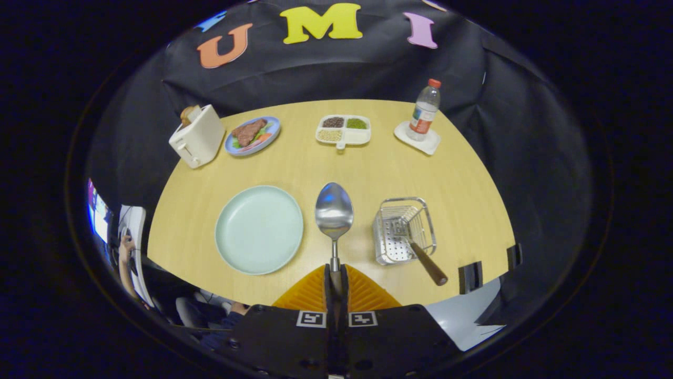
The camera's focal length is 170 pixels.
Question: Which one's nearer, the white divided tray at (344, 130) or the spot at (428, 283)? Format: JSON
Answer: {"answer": "spot at (428, 283)"}

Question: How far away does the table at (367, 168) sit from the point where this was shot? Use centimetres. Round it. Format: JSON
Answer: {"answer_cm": 41}

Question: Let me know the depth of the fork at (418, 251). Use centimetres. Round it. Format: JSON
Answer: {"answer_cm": 20}

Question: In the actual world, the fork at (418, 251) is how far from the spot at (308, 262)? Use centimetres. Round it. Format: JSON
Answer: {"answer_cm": 19}

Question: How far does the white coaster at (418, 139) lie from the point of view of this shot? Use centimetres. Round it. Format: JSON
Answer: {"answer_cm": 45}

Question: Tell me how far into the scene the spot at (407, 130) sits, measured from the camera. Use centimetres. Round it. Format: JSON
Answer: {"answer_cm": 47}

